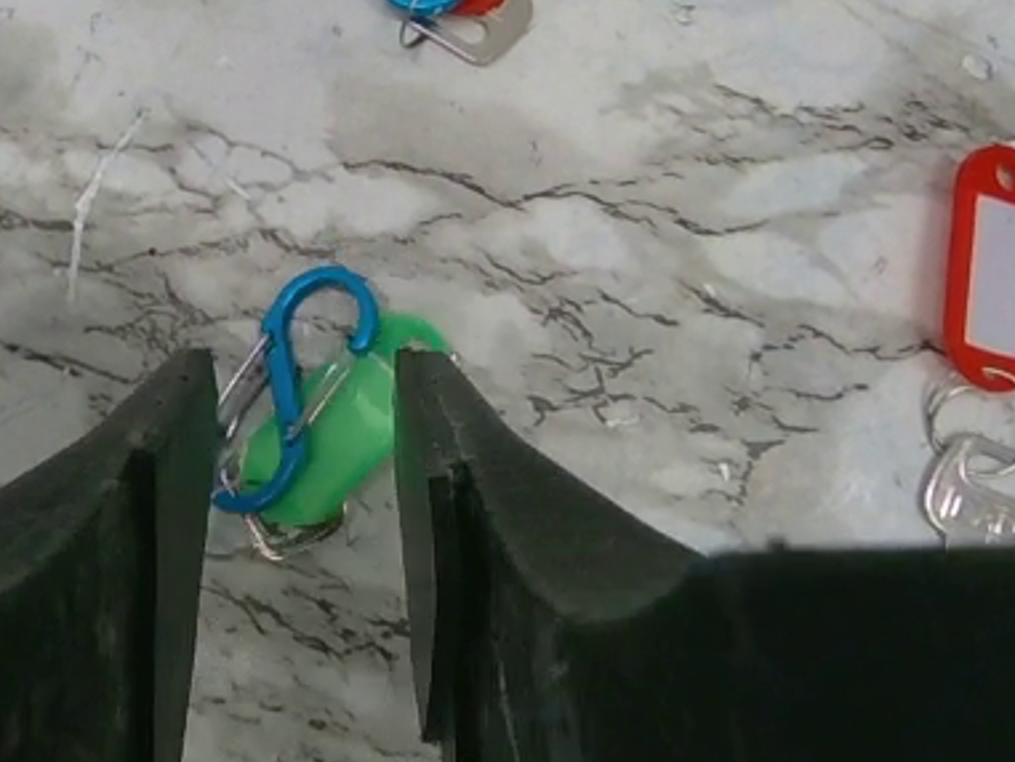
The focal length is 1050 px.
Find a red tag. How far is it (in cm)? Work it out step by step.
Pixel: (1000, 206)
Endpoints: (990, 390), (1008, 148)
Size in pixels = √((1008 − 990)² + (390 − 148)²) = 243 px
True size ≈ 4.8 cm
Depth = focal length × true size / size in pixels = 1050 × 4.8 / 243 = 20.7 cm
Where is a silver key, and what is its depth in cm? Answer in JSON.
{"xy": [971, 507], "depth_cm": 19.6}
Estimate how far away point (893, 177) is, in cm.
21.0
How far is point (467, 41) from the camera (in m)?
0.220
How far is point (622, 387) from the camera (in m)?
0.205
